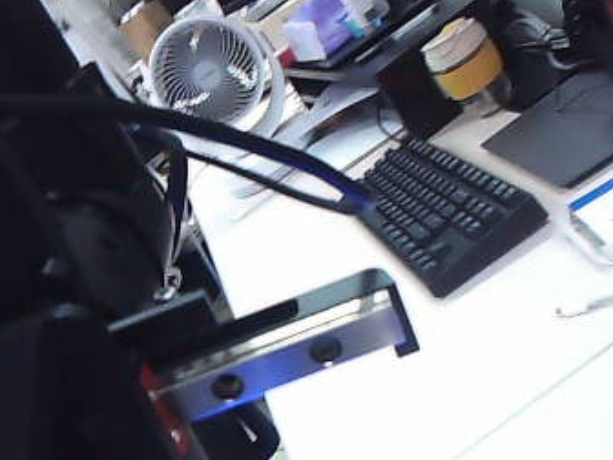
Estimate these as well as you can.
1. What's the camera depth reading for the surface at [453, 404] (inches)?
Approx. 25.7 inches
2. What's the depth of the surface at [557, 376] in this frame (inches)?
Approx. 24.0 inches
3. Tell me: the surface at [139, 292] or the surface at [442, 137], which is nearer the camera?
The surface at [139, 292]
